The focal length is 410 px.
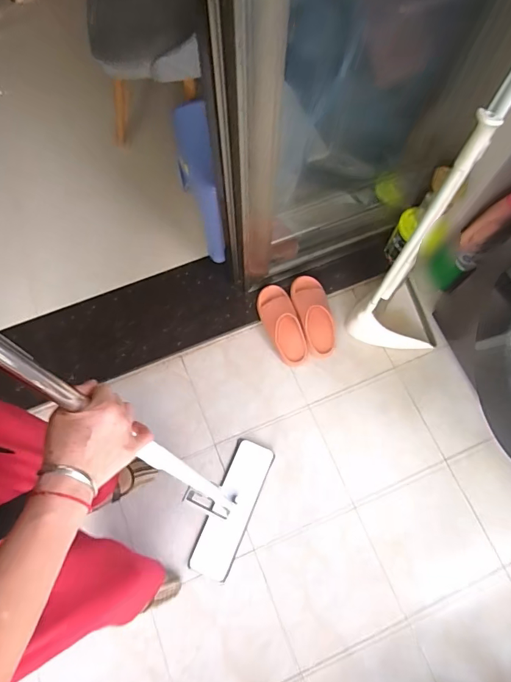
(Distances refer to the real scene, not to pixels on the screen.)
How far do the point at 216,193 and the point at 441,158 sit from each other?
62.2cm

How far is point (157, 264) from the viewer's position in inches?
53.59

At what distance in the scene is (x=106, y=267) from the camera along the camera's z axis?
1.359 meters

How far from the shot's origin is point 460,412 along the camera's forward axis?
123.7 cm

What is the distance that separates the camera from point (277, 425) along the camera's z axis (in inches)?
47.60

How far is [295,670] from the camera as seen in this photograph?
99.5 centimetres

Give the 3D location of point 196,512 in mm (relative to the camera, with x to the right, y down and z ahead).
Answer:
(-161, 466, 1124)

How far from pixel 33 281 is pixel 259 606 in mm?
1147

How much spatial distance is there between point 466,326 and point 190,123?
98.6cm

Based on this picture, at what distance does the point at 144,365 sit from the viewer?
125.4 cm

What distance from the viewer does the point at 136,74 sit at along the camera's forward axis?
1.109m

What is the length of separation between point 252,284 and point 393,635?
1014 millimetres

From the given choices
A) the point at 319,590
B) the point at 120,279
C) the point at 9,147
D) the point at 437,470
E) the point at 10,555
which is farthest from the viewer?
the point at 9,147

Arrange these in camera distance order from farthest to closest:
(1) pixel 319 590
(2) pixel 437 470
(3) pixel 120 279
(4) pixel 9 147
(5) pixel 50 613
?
(4) pixel 9 147 > (3) pixel 120 279 > (2) pixel 437 470 > (1) pixel 319 590 > (5) pixel 50 613

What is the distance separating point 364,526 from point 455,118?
104.9 centimetres

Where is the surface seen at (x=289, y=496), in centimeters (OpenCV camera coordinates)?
(9.4, 42.7, 113.3)

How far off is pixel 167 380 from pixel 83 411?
83.8 cm

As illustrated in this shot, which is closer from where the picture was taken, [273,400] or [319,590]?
[319,590]

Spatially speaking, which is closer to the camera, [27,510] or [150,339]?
[27,510]

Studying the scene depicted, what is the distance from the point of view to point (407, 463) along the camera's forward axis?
1.175 metres

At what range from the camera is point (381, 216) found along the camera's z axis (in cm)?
129.1

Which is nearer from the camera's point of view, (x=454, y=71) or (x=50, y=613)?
(x=50, y=613)

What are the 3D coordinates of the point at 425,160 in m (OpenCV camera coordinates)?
(0.448, -0.474, 1.088)
